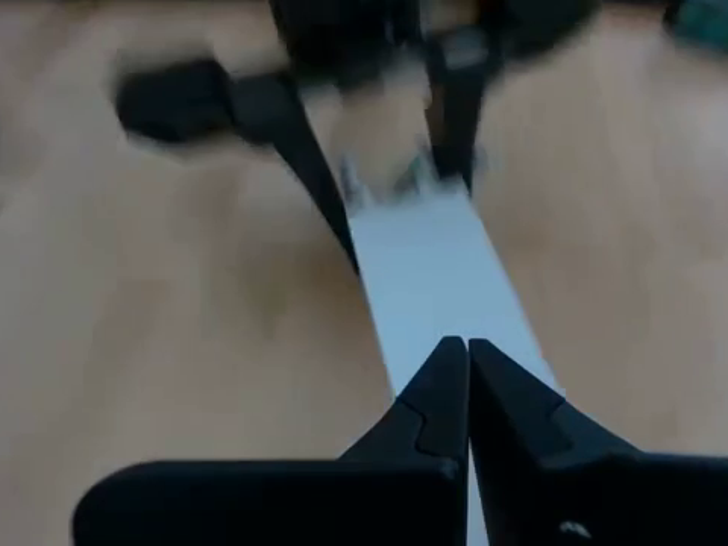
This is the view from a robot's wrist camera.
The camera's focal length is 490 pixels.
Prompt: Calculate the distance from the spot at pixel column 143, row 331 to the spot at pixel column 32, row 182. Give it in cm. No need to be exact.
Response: Best guess: 14 centimetres.

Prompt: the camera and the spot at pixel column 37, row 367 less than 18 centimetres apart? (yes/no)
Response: No

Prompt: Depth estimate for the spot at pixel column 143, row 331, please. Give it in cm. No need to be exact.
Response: Around 25 centimetres.

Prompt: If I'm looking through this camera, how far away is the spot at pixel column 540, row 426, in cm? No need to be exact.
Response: Maybe 6 centimetres.

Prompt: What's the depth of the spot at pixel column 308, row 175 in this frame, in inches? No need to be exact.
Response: It's roughly 8 inches from the lens.

